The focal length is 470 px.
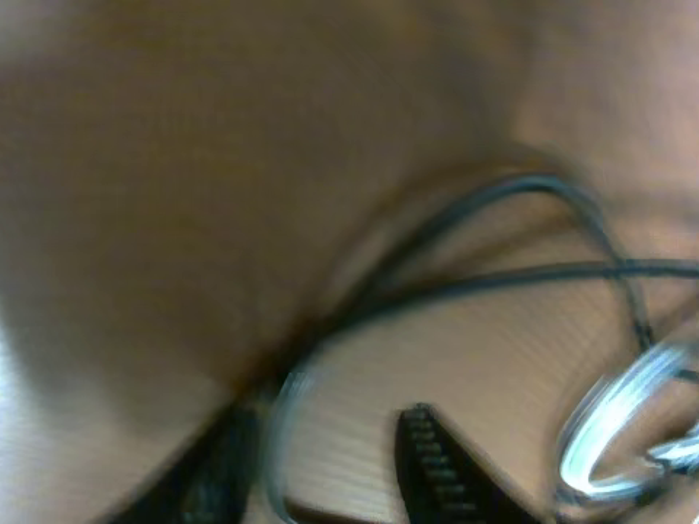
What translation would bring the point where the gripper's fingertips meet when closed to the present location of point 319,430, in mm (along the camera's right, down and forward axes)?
(-2, 10, 27)

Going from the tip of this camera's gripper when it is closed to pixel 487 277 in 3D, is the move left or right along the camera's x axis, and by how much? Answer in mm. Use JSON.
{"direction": "right", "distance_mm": 40}

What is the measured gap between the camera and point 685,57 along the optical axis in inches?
4.48

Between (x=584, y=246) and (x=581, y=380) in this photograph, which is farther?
(x=581, y=380)

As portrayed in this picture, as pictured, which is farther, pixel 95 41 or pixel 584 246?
pixel 584 246

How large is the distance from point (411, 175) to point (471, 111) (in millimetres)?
17

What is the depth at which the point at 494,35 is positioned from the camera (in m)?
0.090

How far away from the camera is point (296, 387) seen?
11.1 cm

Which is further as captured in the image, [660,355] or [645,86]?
[660,355]

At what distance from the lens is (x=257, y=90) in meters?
0.076

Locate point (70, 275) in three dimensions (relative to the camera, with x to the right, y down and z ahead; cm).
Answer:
(-4.7, 0.2, 7.7)

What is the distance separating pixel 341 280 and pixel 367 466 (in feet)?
0.220

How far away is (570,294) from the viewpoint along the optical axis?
14.0 cm

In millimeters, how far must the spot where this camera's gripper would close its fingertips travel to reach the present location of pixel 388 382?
33

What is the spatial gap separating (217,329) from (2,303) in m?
0.037

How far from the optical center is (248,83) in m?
0.075

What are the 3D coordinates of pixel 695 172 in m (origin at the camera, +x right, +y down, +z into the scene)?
(0.098, -0.025, 0.137)

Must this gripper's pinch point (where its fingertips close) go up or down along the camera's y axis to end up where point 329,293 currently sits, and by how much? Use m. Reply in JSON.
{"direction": "up", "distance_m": 0.027}

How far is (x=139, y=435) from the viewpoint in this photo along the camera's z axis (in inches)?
3.89

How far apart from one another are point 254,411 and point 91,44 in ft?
0.265

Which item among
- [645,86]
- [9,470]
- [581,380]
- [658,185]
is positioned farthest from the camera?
[581,380]

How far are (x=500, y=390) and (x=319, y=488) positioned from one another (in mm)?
62

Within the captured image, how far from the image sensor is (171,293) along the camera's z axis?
0.087 m

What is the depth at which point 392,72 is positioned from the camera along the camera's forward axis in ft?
0.278

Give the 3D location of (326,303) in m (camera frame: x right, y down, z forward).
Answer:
(-0.005, 0.009, 0.103)

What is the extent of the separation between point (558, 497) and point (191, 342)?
0.184 m

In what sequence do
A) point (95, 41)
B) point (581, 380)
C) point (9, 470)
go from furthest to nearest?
point (581, 380) → point (9, 470) → point (95, 41)
